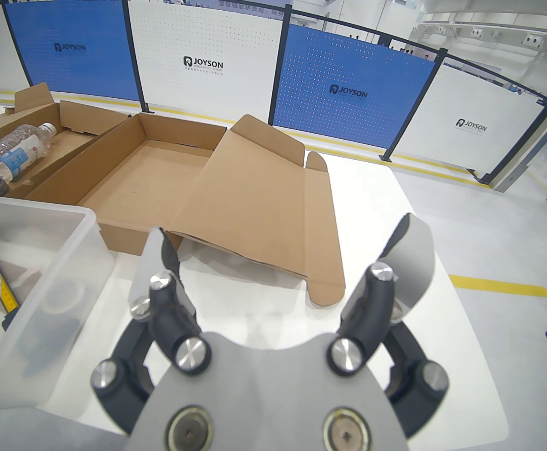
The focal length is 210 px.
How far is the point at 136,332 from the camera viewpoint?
0.251 feet

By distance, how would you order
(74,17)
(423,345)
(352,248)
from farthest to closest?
(74,17), (352,248), (423,345)

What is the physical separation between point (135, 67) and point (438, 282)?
2995 mm

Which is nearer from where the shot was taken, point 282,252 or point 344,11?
point 282,252

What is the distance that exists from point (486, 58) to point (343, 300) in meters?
3.70

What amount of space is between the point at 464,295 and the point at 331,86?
210.0 cm

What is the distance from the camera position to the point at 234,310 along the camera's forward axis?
26.9 centimetres

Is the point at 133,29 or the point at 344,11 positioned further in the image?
the point at 344,11

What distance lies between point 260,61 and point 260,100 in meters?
0.36

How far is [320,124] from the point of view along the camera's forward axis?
2327 millimetres

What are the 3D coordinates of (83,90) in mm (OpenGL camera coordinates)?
(-2273, 1519, -2260)

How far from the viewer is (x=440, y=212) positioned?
71.30 inches

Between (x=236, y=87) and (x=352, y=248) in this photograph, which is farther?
(x=236, y=87)

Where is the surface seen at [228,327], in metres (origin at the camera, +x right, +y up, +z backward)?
(-0.055, -0.139, -0.253)

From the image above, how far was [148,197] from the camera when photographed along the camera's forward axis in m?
0.37

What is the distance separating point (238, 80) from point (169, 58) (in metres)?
0.73

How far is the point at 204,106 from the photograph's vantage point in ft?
7.65

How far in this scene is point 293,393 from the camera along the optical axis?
51mm

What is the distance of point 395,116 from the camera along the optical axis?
2156mm

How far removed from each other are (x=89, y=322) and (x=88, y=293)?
0.03m

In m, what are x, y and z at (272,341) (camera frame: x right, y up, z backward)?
(0.000, -0.155, -0.251)

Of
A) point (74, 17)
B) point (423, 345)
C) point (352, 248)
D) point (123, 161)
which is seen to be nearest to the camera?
point (423, 345)

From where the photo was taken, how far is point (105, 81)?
2.18 meters
